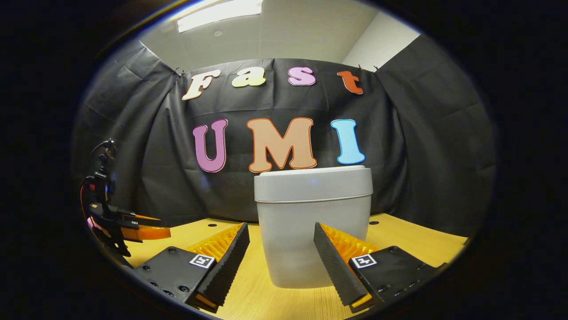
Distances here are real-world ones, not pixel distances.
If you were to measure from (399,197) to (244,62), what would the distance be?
60.25 inches

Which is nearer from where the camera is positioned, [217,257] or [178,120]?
[217,257]

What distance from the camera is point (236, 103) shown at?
699 millimetres

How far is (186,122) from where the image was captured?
697mm

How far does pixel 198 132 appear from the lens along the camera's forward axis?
0.69m

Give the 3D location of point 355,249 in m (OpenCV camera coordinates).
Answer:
(0.056, 0.077, 0.084)

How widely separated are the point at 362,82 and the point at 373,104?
265mm

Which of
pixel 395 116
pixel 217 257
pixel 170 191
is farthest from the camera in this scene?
pixel 395 116

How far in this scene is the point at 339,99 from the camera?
75.4 cm

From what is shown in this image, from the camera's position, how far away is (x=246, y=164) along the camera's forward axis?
2.289ft

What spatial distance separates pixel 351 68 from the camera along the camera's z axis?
0.83 metres

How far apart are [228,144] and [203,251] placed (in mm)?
685

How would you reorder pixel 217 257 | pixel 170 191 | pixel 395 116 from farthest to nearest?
pixel 395 116 → pixel 170 191 → pixel 217 257

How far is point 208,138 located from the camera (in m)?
0.68

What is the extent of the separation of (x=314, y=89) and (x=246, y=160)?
639 mm

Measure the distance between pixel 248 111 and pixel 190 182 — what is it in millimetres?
592

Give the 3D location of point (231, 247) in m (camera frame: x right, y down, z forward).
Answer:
(-0.043, 0.076, 0.089)

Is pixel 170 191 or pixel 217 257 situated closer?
pixel 217 257

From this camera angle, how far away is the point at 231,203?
73.7cm

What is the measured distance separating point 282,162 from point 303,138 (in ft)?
0.59

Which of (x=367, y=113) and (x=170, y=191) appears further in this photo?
(x=367, y=113)

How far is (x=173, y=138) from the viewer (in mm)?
671

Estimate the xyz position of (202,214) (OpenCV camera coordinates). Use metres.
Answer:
(-0.565, 0.387, 0.778)
